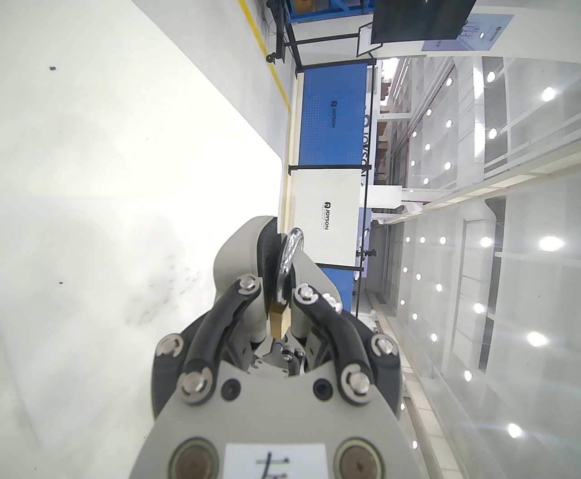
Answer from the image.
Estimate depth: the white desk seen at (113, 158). It's roughly 0.184 m from the lens.
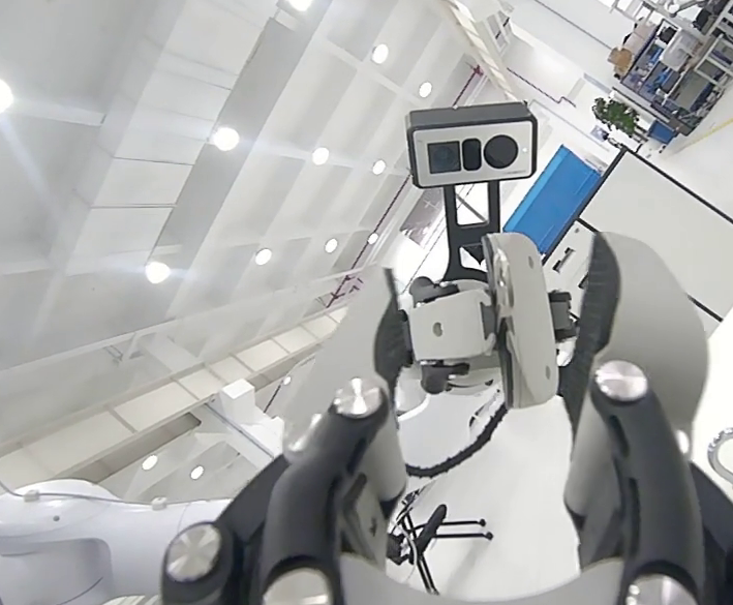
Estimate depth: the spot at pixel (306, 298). It's roughly 6.796 m from the lens.
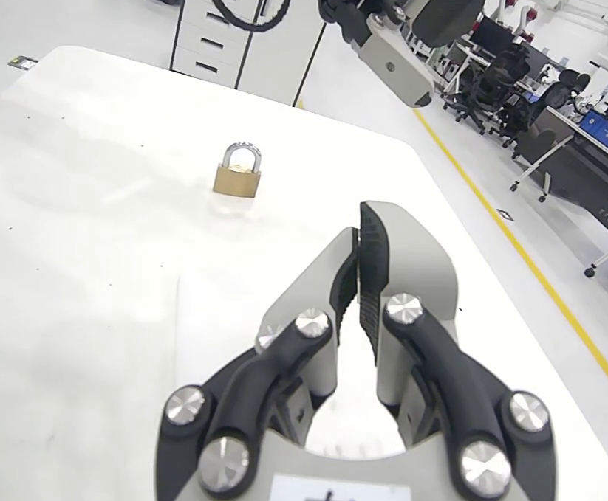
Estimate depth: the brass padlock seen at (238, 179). It's roughly 0.384 m from the lens.
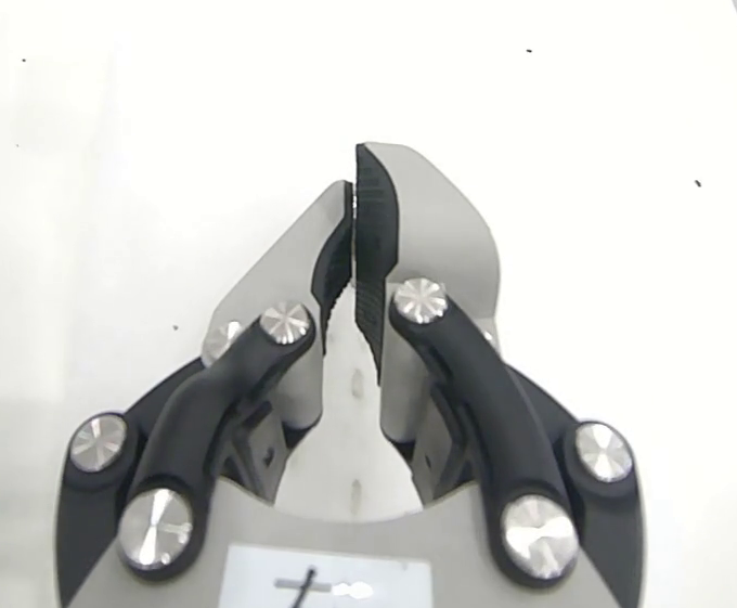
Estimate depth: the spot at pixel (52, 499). It's roughly 0.153 m from the lens.
